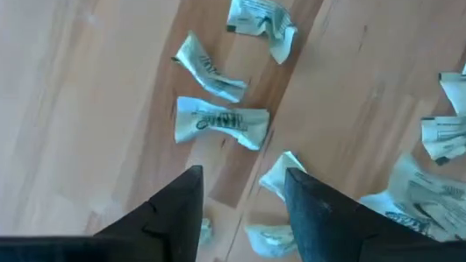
### The pale green sachet is to the right of the end effector, true? (Y/N)
N

